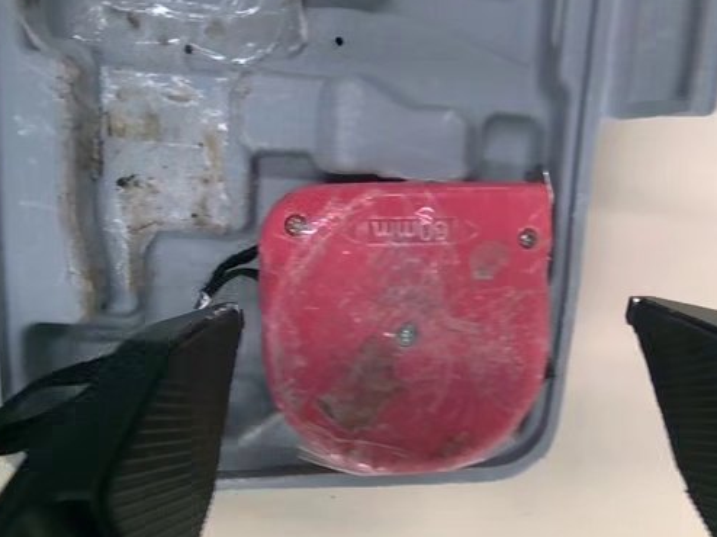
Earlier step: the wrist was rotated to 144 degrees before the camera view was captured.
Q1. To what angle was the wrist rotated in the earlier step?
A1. The wrist was rotated to 144 degrees.

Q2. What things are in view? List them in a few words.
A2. Red tape measure, grey plastic case, black gripper fingers, pale surface

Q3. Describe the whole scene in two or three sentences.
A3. A scuffed red device with rounded lower corners and visible screws sits in a moulded compartment of a dirty grey plastic case. The case rests on a pale surface, and dark gripper fingers reach in from the left and right edges of the view.

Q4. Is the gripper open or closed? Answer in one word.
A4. Open

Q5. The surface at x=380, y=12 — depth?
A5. 11.9 cm

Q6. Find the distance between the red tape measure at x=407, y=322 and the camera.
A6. 11.3 cm

